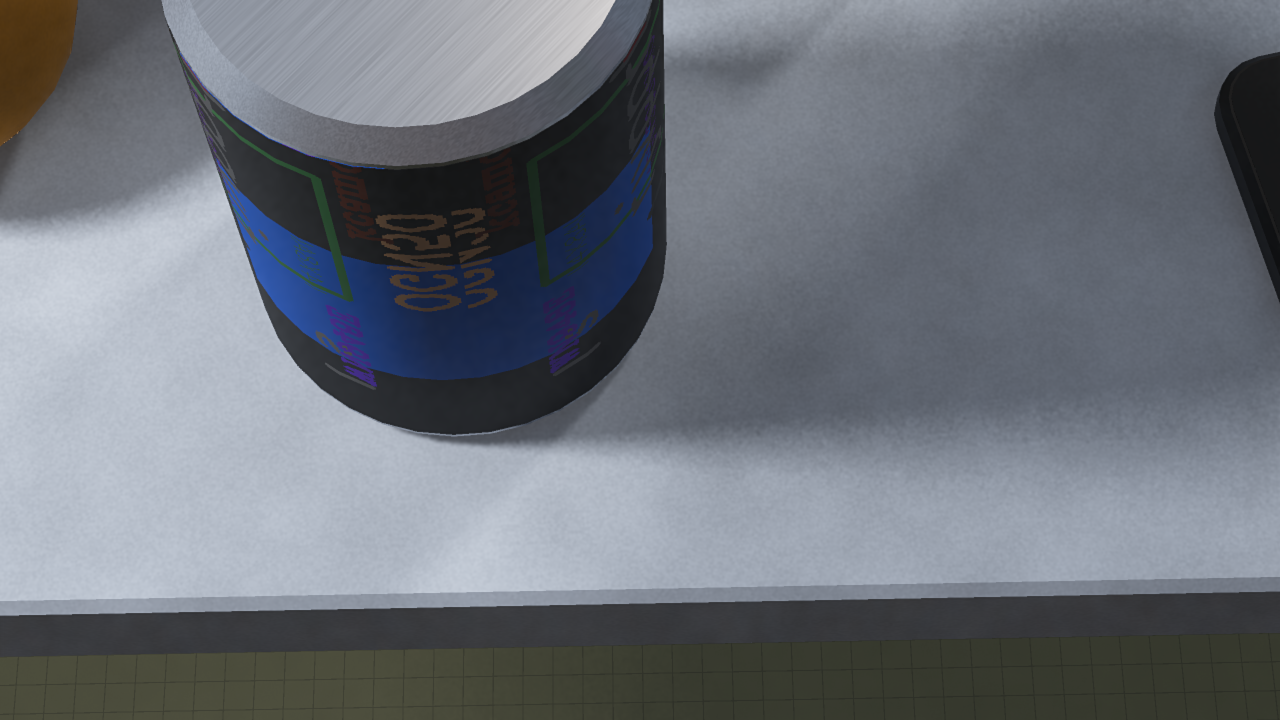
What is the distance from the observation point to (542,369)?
0.452 m

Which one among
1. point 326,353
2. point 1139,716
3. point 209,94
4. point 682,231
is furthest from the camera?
point 1139,716

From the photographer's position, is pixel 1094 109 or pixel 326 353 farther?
pixel 1094 109

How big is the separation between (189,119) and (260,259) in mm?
74

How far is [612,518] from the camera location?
0.468m

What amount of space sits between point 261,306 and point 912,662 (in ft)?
3.038

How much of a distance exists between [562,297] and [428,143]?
6.2 cm

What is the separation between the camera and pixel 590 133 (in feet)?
1.283

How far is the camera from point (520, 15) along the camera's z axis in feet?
1.251

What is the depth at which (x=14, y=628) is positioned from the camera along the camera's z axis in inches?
18.55

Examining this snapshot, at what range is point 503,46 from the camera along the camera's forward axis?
1.244 feet

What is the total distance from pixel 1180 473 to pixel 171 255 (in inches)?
7.32

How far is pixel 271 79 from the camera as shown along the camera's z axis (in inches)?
14.87

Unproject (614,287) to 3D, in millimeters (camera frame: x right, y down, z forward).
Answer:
(-4, -12, 445)

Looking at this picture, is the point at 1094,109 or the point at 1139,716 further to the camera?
the point at 1139,716

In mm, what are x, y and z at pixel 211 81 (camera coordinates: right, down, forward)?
(-61, -40, 381)

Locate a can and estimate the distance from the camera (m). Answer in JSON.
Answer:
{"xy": [441, 192], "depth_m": 0.385}

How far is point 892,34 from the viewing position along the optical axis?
0.506 m
